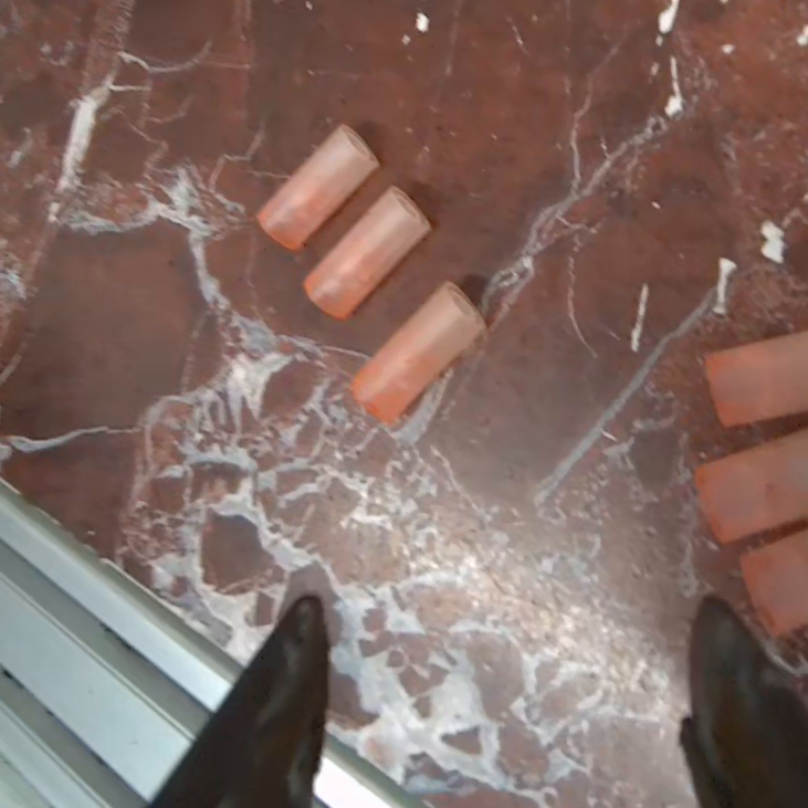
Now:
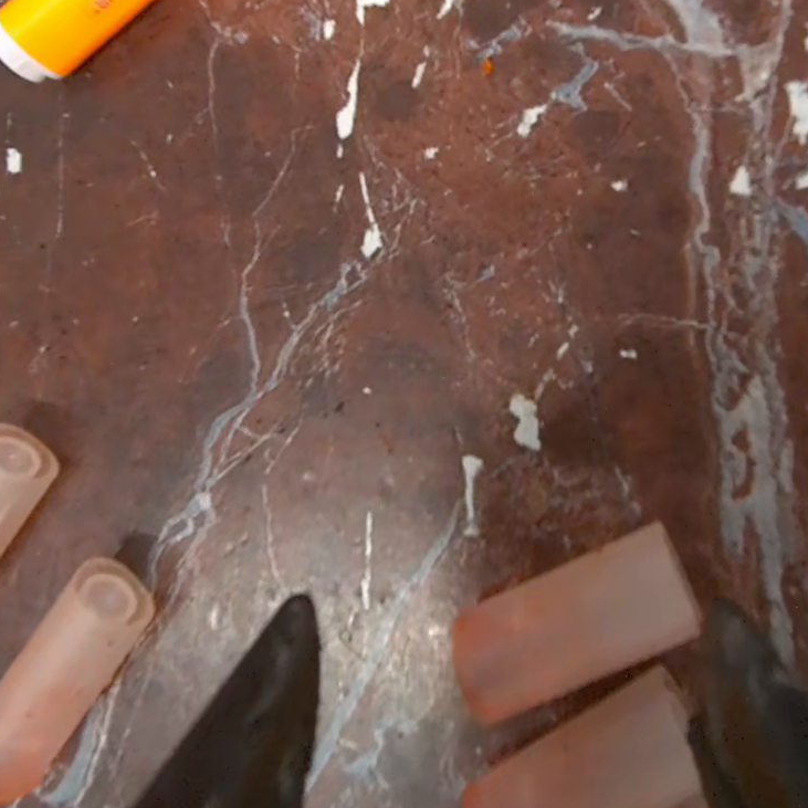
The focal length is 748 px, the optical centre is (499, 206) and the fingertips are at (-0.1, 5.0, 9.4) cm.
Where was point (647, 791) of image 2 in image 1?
out of view
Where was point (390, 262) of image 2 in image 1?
[686, 121]
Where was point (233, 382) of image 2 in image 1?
[558, 187]
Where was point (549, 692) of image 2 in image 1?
[772, 412]
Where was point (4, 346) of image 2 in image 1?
[400, 143]
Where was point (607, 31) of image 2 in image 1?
out of view
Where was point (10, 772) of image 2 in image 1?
[388, 399]
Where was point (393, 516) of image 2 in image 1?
[663, 291]
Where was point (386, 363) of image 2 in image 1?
[672, 188]
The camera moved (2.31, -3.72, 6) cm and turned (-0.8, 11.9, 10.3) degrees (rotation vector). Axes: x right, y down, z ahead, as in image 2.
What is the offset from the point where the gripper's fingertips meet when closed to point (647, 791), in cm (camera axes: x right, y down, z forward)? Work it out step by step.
In image 1: out of view, so can't triangulate
Depth ≈ 10.9 cm
Right of the camera ≈ 2.2 cm
Down from the camera ≈ 8.0 cm
From the fingertips = (right, down, depth) − fingertips = (2.2, 8.0, 10.9) − (-0.1, 5.0, 9.4) = (2.3, 3.0, 1.5) cm
Between the fingers? no
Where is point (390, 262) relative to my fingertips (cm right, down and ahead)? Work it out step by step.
In image 1: (686, 121)
Lens distortion: small
Corrected for the turn = (686, 121) rotated by (0.8, -11.9, -10.3) degrees = (509, 95)
Disparity in y = 95 − 262 = -167 px
Pixels from centre = 95 − 206 = -111 px
Depth = (focal length × move down − pixels from centre × move ahead) / disparity = (748 × (-3.72) − (-111) × 6) / (-167) = (-2782.56 − (-666)) / (-167) = -2116.56 / (-167) = 12.7 cm
Right of the camera = (x − centre x) × depth / focal length = (390 − 499) × 12.7 / 748 = -1.9 cm
Down from the camera = (y − centre y) × depth / focal length = (262 − 206) × 12.7 / 748 = 1.0 cm
From the fingertips = (right, down, depth) − fingertips = (-1.9, 1.0, 12.7) − (-0.1, 5.0, 9.4) = (-1.8, -4.0, 3.3) cm
Between the fingers? no
